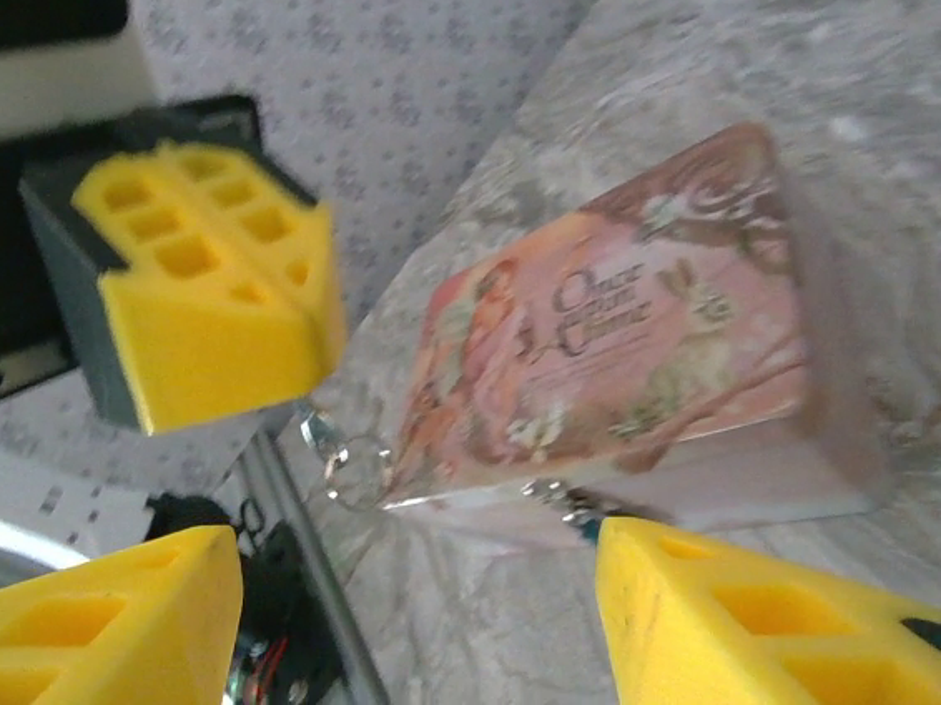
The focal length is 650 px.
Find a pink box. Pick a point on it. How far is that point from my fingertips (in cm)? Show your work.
Where the fingertips would meet: at (418, 552), depth: about 9.3 cm
Pink box: at (650, 354), depth: about 28.9 cm
Ahead = object depth - fingertip depth = 28.9 - 9.3 = 19.6 cm
Right of the fingertips: about 10.6 cm
Down from the fingertips: about -1.4 cm
Total distance = sqrt(ahead^2 + right^2 + down^2) = sqrt(19.6^2 + 10.6^2 + (-1.4)^2) = 22.3 cm
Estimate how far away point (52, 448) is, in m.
0.74
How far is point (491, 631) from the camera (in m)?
0.38
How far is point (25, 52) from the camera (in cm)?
14.1
